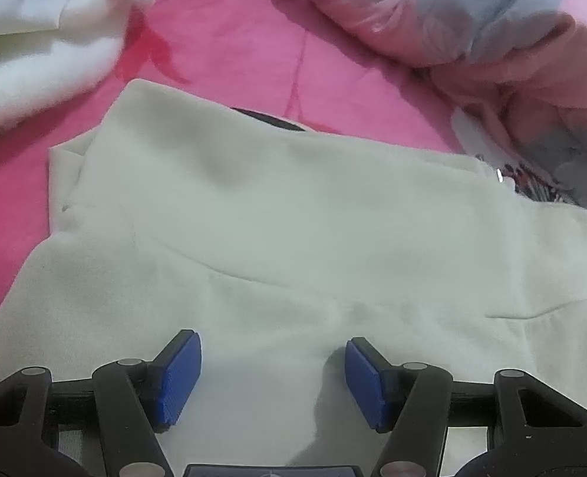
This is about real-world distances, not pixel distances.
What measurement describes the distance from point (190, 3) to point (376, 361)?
0.348 m

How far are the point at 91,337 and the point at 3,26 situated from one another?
141mm

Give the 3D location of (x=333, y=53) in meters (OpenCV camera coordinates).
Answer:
(0.037, -0.166, 0.366)

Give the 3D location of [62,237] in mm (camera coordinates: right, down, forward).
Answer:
(-86, 0, 147)

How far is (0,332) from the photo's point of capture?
0.392 ft

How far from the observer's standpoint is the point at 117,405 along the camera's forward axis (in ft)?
0.256

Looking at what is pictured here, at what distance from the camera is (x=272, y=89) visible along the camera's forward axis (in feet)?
0.984

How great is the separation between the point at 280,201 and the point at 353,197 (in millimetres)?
39

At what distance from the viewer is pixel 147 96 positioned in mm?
195

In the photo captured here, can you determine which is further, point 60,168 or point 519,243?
point 519,243

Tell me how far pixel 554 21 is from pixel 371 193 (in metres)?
0.202

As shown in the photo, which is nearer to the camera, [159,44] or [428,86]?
[159,44]

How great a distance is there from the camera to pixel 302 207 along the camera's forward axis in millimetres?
208

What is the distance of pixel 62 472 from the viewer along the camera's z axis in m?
0.054

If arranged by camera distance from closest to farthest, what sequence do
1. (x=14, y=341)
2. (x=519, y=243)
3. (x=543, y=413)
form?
(x=543, y=413) < (x=14, y=341) < (x=519, y=243)

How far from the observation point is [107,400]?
0.260 ft

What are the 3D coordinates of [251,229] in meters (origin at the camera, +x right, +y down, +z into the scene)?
(-0.018, -0.004, 0.193)

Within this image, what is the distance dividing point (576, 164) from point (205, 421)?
1.376ft

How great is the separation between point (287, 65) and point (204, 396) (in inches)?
10.69

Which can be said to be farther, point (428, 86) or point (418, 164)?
point (428, 86)

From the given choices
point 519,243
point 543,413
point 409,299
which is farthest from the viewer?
point 519,243

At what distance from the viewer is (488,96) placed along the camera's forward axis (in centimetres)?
37.9

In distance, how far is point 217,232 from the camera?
18.6 cm
